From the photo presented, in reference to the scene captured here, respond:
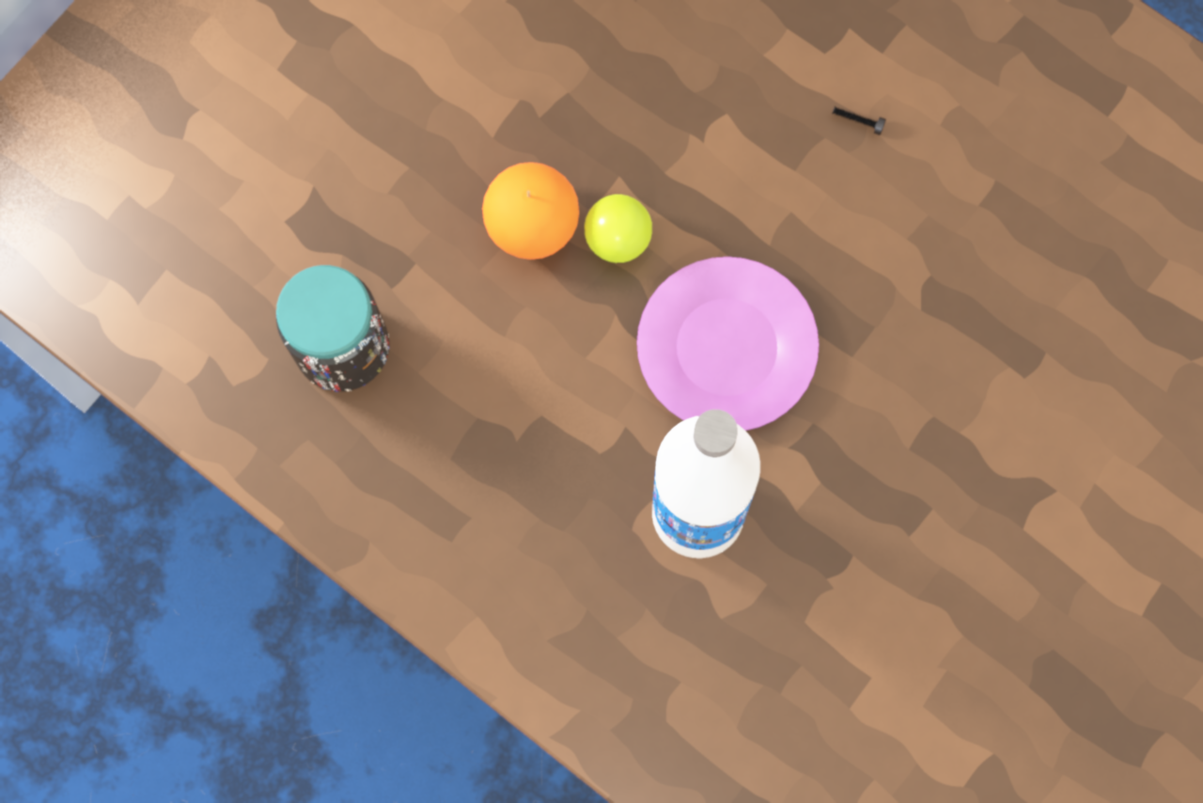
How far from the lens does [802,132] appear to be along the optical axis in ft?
5.562

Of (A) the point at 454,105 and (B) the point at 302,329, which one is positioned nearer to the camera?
(B) the point at 302,329

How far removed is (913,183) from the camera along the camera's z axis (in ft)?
5.522

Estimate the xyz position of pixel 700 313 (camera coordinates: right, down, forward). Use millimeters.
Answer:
(84, -74, 1653)

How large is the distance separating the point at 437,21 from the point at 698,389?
0.405 meters

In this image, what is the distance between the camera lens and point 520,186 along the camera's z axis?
1609 mm

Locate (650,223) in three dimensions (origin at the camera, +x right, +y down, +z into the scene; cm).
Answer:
(4.1, -14.9, 164.0)

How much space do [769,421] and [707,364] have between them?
0.240 ft

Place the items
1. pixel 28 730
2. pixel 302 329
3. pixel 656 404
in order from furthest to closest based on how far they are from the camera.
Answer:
pixel 28 730 → pixel 656 404 → pixel 302 329

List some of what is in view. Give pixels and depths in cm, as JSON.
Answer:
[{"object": "bolt", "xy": [862, 119], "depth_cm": 168.7}, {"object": "ball", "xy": [617, 228], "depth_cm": 161.8}]

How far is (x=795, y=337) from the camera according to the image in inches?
64.57

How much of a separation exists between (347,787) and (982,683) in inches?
40.41

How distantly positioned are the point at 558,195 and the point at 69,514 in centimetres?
109.4

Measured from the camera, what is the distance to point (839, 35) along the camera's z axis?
1.717 metres

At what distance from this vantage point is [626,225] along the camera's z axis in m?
1.618

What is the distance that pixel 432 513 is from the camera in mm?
1618

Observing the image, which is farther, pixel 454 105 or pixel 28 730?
pixel 28 730

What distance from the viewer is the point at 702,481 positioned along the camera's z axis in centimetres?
139.3
